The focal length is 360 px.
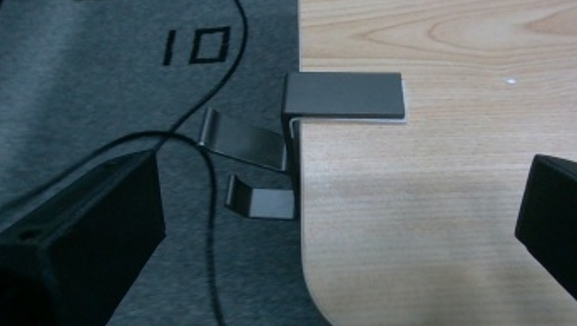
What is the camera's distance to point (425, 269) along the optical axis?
104mm

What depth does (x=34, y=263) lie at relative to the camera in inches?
2.20

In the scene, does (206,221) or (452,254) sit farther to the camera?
(206,221)

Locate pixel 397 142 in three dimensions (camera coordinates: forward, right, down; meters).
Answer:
(0.127, 0.039, -0.007)

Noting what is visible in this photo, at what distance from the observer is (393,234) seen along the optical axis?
0.11 m

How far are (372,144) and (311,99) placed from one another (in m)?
0.03

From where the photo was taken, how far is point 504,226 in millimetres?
108

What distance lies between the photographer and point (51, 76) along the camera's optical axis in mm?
1041

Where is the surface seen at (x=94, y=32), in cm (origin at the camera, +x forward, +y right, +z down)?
(111.3, -58.6, -39.6)

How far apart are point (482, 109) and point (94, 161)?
3.015 feet

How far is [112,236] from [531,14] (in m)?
0.18

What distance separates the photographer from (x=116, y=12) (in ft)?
3.78

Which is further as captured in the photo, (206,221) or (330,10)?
(206,221)

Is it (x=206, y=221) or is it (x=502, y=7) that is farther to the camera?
(x=206, y=221)

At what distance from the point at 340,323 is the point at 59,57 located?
1237mm

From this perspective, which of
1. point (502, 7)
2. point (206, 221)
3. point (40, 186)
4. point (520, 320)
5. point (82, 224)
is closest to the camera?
point (82, 224)

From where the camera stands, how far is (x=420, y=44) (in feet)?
0.49

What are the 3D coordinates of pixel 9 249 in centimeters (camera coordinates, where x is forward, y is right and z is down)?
(5.5, -4.1, 1.3)

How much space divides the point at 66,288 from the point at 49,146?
1.02 m

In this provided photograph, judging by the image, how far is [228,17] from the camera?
3.569ft

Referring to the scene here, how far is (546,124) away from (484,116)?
0.070 ft

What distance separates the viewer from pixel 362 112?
130mm

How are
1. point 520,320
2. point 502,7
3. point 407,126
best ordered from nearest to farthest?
1. point 520,320
2. point 407,126
3. point 502,7
